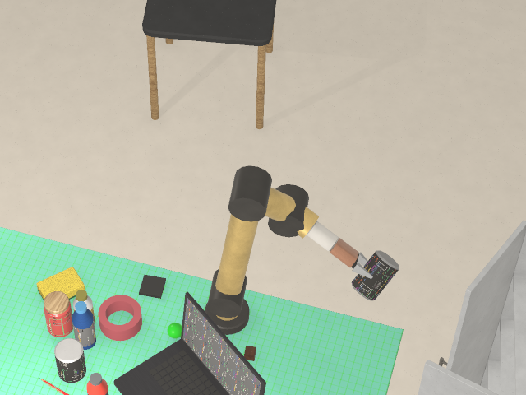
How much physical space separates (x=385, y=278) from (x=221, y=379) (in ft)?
1.67

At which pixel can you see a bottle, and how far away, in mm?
(84,325), 3567 mm

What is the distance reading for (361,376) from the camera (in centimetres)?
363.1

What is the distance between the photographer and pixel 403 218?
475.4cm

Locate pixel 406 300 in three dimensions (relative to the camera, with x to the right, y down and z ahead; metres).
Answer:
(0.473, 0.340, 4.548)

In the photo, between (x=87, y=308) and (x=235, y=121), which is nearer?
(x=87, y=308)

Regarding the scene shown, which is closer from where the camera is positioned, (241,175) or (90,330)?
(241,175)

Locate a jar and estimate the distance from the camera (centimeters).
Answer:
[58, 313], 359.1 centimeters

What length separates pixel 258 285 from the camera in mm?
4569

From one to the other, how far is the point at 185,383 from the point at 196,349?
0.09 meters

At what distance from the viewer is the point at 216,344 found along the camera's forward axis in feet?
11.48

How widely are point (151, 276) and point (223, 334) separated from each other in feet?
1.39

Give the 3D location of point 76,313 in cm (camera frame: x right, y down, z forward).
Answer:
(-48.2, 30.0, 355.7)

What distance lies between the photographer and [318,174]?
486.5cm

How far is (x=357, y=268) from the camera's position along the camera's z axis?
11.181 ft

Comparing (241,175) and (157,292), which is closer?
(241,175)

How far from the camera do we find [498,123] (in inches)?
198.03

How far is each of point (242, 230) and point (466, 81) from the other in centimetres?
204.1

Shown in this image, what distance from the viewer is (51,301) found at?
3.60 m
